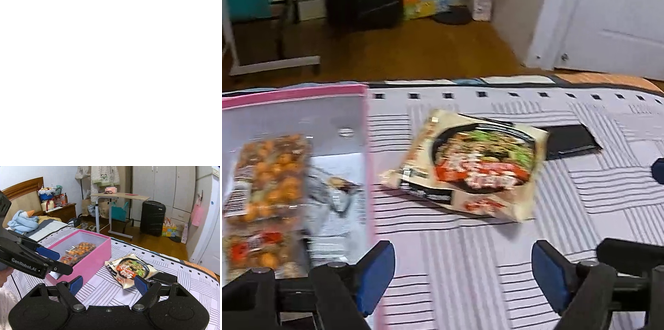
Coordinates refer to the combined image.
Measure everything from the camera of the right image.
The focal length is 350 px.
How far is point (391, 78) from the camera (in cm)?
129.3
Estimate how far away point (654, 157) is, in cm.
50.6
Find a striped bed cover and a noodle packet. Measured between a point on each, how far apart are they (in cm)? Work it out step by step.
Striped bed cover: pixel (479, 266), depth ≈ 35.6 cm
Noodle packet: pixel (474, 166), depth ≈ 38.1 cm
Gap in the image plane ≈ 10.5 cm
Depth gap = 38.1 - 35.6 = 2.5 cm
Straight-line distance = √(gap in the image plane² + depth gap²) = √(10.5² + 2.5²) = 10.8 cm
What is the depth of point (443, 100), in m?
0.539
